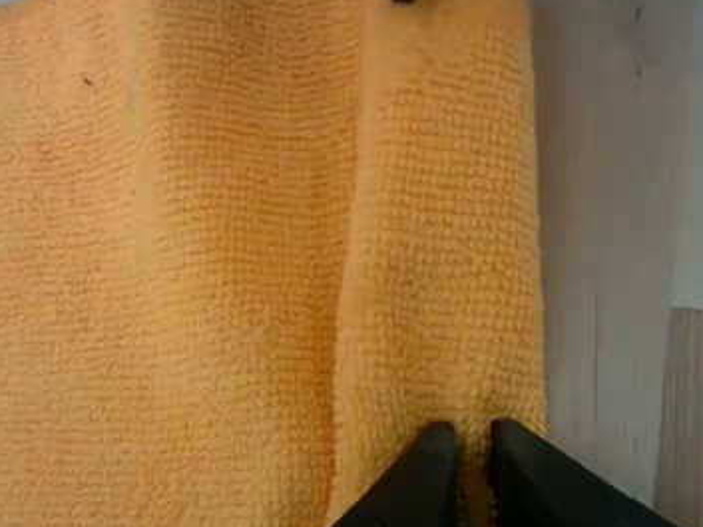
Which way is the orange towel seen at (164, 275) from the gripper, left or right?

The orange towel seen at (164, 275)? left.

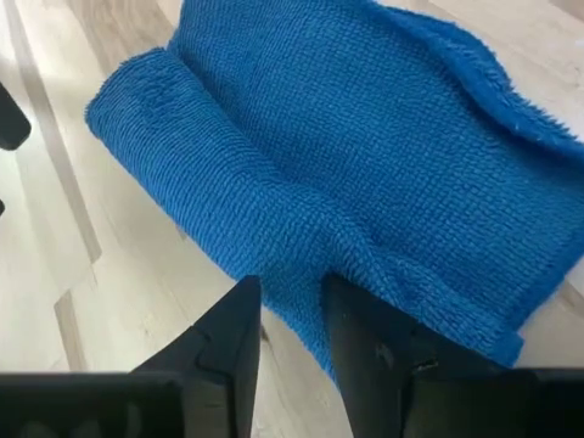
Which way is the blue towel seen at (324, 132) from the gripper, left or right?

The blue towel seen at (324, 132)? right.

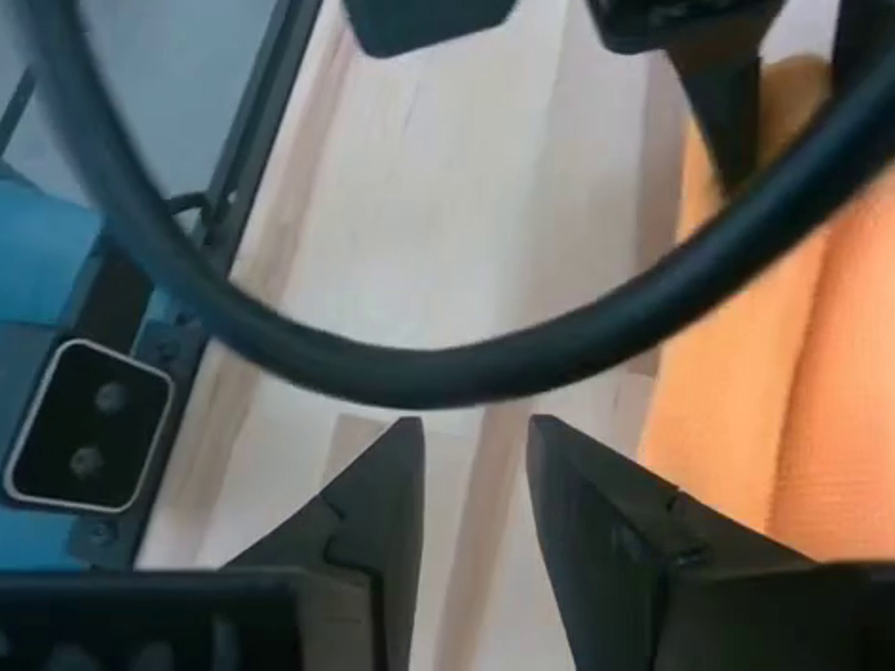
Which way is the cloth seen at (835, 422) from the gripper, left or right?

The cloth seen at (835, 422)? right.

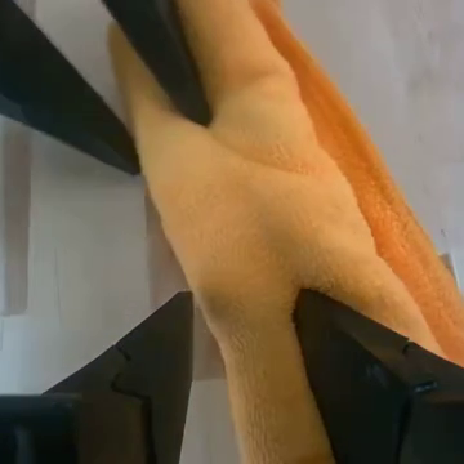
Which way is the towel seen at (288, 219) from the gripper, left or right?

The towel seen at (288, 219)? right.

